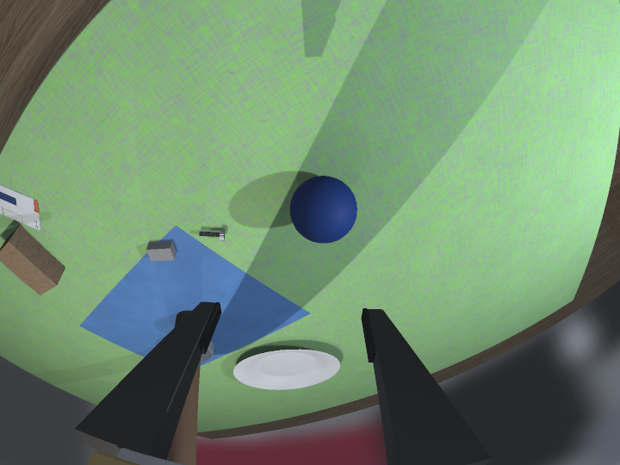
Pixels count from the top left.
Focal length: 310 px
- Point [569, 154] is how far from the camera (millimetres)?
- About 328 millimetres.
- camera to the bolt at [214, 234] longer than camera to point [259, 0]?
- Yes.
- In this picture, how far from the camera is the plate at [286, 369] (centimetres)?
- 62.6 centimetres from the camera.
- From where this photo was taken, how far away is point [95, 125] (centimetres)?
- The depth is 24.0 centimetres.
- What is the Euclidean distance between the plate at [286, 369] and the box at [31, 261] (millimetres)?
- 529 millimetres
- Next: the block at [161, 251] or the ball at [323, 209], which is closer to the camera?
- Going with the ball.
